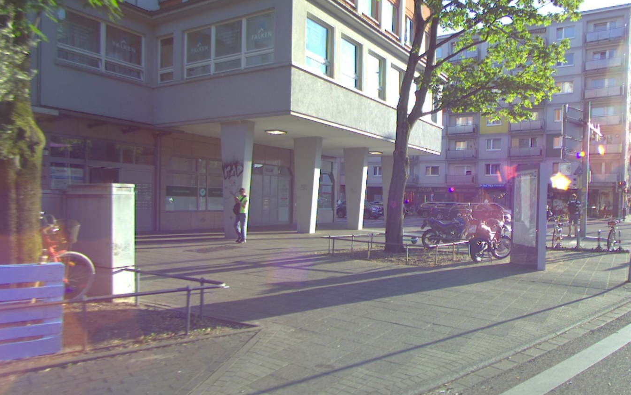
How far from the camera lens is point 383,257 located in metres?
11.8

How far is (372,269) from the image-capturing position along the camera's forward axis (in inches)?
379

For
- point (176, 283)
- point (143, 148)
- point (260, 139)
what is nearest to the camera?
point (176, 283)

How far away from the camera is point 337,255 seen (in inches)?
467

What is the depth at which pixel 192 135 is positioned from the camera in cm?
2030

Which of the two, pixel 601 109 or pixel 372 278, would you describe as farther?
pixel 601 109

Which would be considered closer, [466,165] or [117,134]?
[117,134]

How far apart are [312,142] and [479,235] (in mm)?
10296

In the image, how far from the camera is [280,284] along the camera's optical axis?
8144 mm

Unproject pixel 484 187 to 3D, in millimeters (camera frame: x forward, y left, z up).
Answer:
(55257, -20518, 1119)

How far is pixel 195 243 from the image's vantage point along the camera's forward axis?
14594 millimetres

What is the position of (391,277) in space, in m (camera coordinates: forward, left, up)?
(8.60, -1.41, -1.44)

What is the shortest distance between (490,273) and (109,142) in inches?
604

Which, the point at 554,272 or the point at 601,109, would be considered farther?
the point at 601,109

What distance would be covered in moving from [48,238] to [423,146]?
2007 centimetres

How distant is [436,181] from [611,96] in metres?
20.3

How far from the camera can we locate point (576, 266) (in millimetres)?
10122

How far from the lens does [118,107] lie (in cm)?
1770

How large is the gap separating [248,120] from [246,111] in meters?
0.55

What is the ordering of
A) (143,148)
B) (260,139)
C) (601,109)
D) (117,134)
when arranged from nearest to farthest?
1. (117,134)
2. (143,148)
3. (260,139)
4. (601,109)

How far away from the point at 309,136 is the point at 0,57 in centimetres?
1598

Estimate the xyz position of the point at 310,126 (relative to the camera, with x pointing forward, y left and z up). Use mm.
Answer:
(17660, 180, 2564)

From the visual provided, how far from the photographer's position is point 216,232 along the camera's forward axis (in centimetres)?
1816
